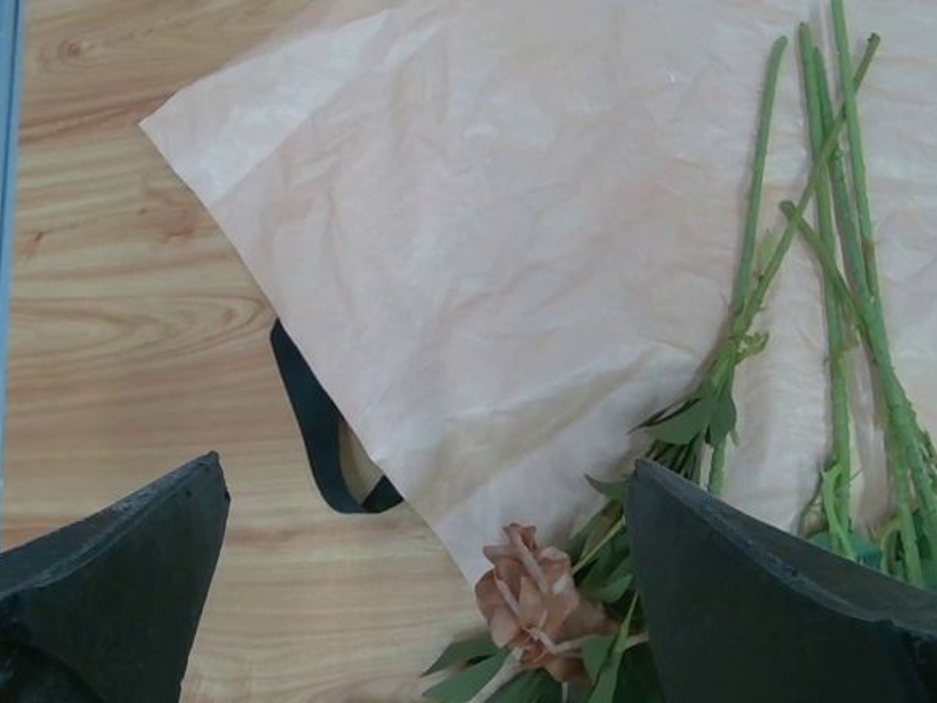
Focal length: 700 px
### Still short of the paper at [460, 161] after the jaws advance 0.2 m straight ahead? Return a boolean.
true

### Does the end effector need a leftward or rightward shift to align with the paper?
right

